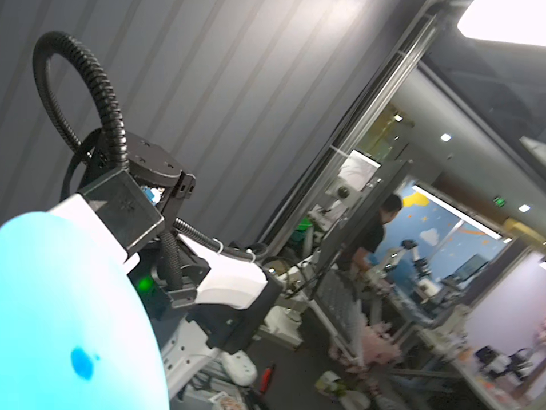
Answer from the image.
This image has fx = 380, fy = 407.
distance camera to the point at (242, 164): 75.3 centimeters
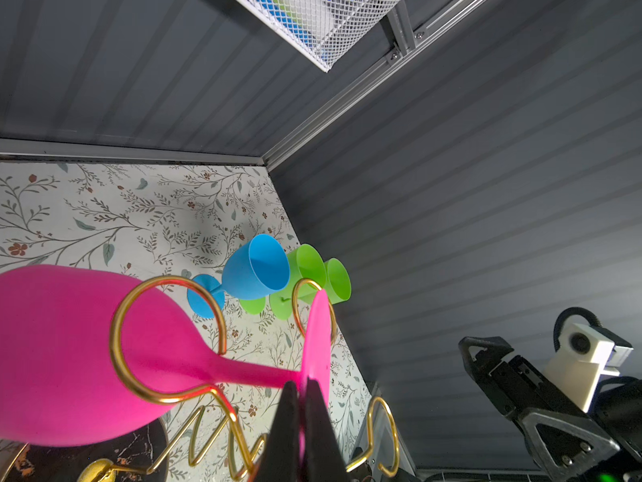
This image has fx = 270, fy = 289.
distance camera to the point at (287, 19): 24.3 centimeters
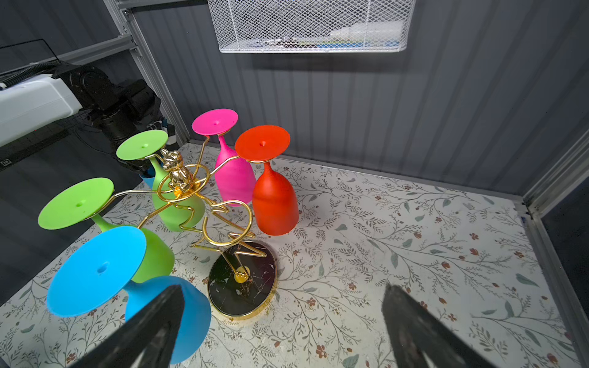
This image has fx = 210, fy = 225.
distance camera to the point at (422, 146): 56.6 centimeters
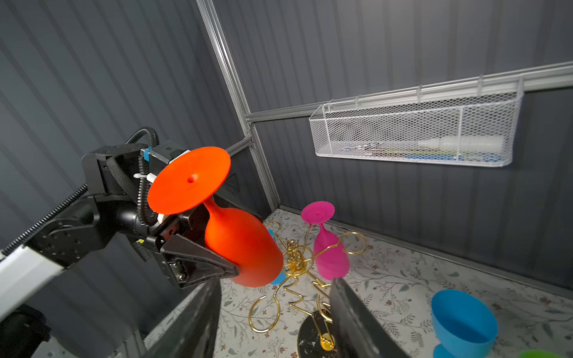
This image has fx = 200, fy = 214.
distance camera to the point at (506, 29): 34.6 centimeters
